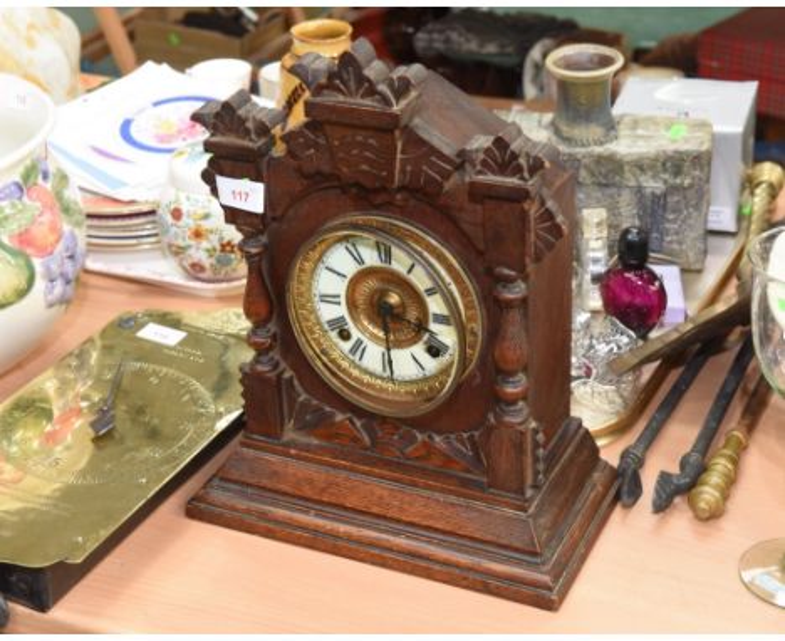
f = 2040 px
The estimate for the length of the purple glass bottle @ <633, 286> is 0.1 m.
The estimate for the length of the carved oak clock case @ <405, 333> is 0.4 m.
